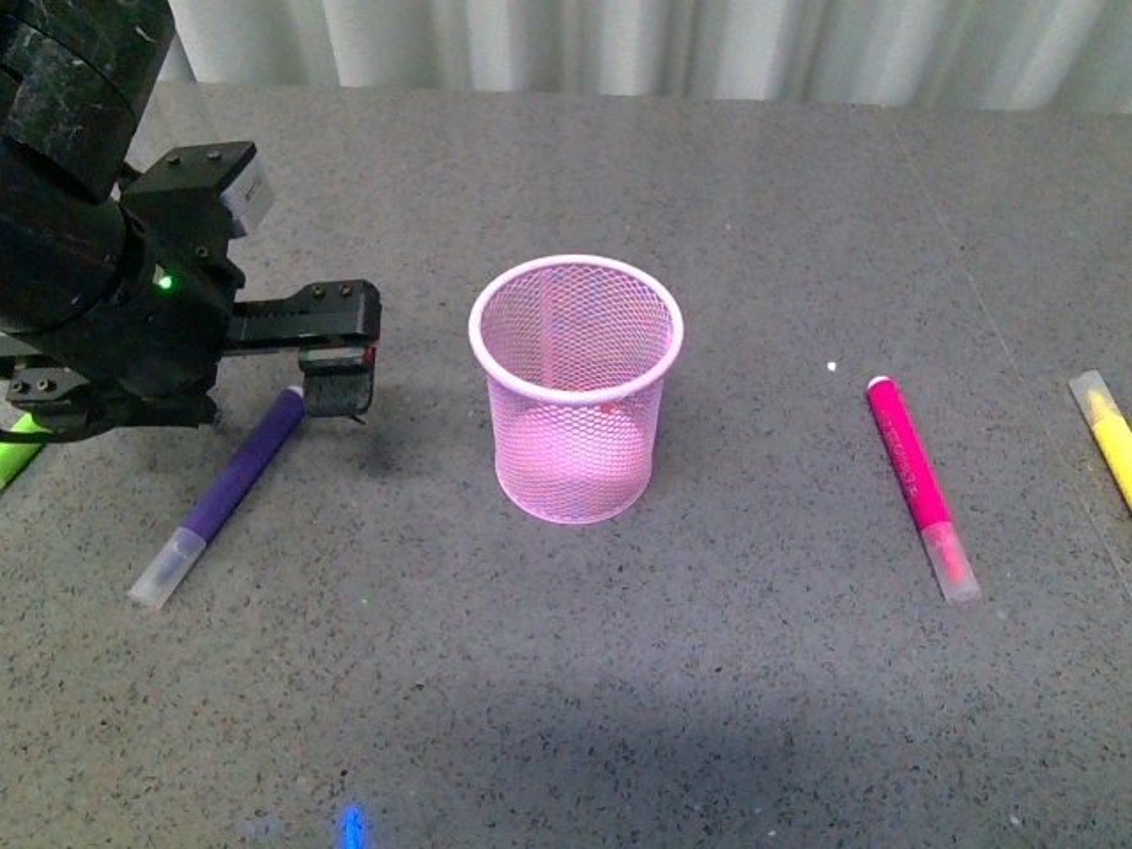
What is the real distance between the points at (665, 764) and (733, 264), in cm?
32.7
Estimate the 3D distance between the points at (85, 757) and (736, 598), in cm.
27.8
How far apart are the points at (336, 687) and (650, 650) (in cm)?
13.5
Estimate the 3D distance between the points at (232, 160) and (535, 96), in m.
0.38
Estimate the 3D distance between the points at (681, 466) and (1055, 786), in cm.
20.1
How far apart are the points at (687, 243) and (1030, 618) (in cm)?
30.6
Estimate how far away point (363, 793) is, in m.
0.27
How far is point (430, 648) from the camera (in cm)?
30.3
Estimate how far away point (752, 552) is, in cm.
33.3
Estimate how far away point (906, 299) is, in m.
0.46
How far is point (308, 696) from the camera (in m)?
0.29
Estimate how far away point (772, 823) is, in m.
0.26
